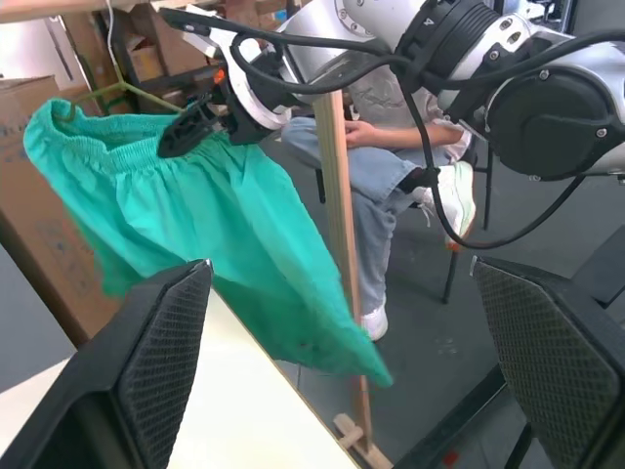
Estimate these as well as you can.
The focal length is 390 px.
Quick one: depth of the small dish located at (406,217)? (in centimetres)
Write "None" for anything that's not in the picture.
None
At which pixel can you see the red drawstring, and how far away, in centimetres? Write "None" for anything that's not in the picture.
None
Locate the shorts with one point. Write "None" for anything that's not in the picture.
(194,224)
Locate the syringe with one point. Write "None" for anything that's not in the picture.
None
